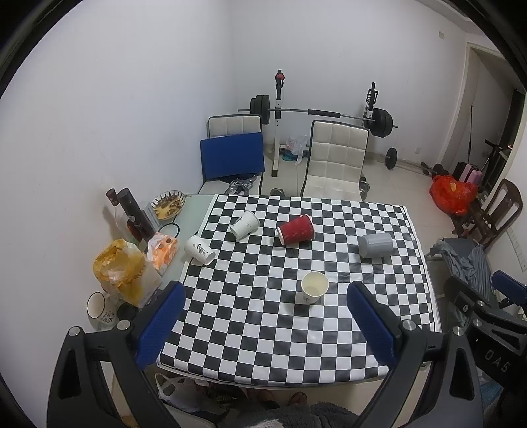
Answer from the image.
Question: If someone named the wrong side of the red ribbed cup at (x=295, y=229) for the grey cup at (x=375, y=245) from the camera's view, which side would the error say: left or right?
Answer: left

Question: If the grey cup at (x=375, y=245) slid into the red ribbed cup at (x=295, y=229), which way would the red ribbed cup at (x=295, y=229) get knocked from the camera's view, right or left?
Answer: left

